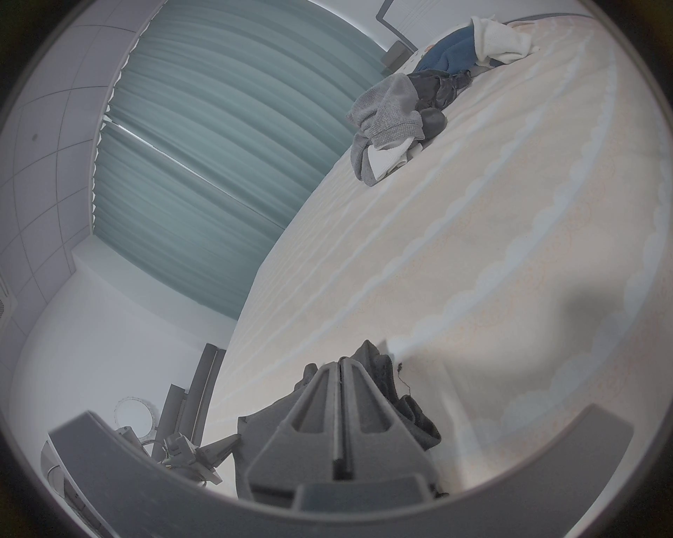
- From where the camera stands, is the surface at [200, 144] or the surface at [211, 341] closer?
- the surface at [200, 144]
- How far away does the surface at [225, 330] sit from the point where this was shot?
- 213.8 cm
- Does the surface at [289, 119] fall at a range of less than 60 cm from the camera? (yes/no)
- no
